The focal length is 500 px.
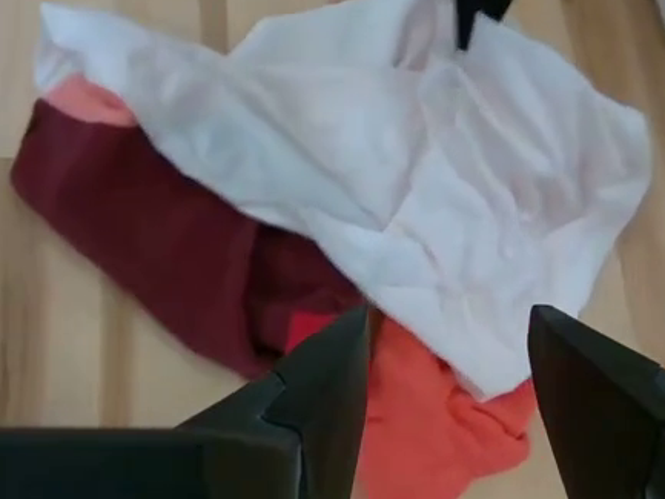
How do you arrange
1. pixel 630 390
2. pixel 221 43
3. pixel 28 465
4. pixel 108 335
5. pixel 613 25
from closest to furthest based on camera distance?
pixel 28 465 → pixel 630 390 → pixel 108 335 → pixel 221 43 → pixel 613 25

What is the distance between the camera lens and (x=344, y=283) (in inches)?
7.05

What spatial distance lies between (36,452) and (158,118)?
14.9 centimetres

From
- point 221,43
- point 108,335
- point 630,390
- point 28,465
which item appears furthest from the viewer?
point 221,43

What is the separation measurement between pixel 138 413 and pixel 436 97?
16.1cm

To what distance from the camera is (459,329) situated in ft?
0.585

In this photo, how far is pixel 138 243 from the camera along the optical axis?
17.0 centimetres

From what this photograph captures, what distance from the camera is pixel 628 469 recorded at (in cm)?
6.2

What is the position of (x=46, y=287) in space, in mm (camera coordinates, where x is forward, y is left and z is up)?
(178, 93, -13)

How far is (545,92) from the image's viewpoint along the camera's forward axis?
0.627 ft

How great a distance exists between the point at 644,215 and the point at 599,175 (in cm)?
6.5

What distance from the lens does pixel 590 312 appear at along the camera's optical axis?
215 millimetres

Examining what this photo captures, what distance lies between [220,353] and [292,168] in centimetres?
6.8

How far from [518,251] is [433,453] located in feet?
0.278

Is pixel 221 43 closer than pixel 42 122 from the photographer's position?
No

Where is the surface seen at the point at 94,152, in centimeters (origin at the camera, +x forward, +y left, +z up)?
(17.1, 7.6, 3.1)

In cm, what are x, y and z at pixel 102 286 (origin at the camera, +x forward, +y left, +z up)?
(18.1, 7.7, -1.2)

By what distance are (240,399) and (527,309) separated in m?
0.152

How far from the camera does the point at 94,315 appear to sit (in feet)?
0.585

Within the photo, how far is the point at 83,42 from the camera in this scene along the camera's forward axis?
174mm

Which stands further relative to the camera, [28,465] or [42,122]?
[42,122]

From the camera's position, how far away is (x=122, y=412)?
17.2 centimetres
